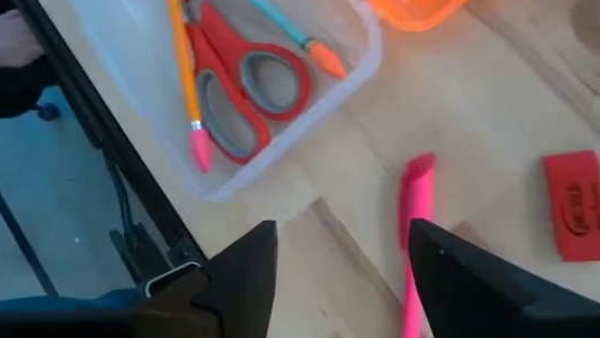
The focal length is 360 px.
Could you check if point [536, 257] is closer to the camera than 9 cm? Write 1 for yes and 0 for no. 0
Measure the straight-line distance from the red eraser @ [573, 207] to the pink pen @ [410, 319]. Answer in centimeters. Best guess: 10 cm.
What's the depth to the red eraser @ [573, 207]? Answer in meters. Around 0.16 m.
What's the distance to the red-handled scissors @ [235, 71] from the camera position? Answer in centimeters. Around 22 cm.
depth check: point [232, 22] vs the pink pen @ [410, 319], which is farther The farther one is point [232, 22].
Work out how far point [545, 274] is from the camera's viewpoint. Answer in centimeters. I'd estimate 17 cm.
